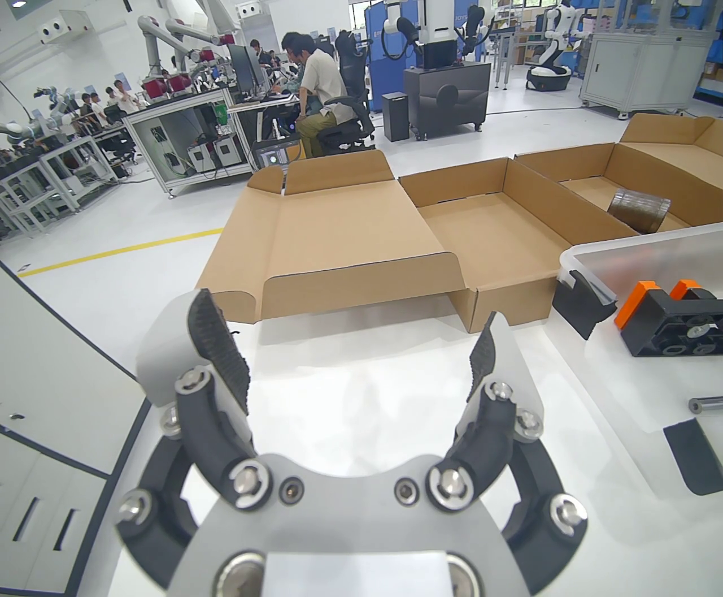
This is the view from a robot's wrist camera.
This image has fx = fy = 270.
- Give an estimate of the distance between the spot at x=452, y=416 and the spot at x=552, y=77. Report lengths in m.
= 6.0
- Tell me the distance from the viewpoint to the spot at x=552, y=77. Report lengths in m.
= 3.9
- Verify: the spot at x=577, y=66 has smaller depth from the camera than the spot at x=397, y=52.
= nope
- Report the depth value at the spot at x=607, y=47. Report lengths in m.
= 2.5
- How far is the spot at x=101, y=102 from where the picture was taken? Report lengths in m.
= 5.0
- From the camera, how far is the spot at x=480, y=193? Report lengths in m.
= 0.5
